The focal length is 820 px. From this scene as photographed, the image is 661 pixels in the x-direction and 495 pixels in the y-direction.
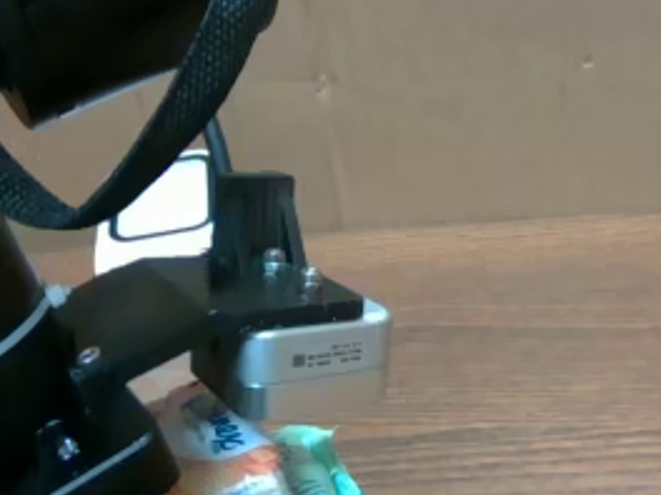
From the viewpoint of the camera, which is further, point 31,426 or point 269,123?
point 269,123

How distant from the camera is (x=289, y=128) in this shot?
0.640m

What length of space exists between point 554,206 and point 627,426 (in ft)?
0.855

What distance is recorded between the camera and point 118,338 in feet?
0.609

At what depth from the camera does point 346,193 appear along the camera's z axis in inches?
25.68

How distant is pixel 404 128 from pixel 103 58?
1.555 feet

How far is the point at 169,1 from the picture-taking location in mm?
159

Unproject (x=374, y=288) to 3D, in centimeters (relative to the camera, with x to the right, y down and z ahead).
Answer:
(3.1, 2.9, 55.9)

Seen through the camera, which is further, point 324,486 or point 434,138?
point 434,138

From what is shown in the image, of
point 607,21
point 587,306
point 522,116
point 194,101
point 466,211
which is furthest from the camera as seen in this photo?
point 466,211

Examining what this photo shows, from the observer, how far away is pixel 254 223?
220 mm

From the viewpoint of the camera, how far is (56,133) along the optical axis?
68.9cm

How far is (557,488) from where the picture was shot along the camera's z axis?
1.168 ft

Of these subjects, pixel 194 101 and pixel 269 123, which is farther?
pixel 269 123

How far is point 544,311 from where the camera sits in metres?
0.496

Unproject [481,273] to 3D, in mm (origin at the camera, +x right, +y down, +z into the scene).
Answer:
(104, 18, 554)

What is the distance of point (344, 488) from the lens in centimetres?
22.6

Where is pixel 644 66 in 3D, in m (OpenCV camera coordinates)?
(0.220, -0.127, 0.561)

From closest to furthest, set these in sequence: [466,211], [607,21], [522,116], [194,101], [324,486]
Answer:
[194,101] < [324,486] < [607,21] < [522,116] < [466,211]

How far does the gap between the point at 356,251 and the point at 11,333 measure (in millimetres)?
463

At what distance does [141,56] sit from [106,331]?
0.065 metres

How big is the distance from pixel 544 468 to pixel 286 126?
0.360 metres

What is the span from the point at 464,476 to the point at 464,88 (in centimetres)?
31.6
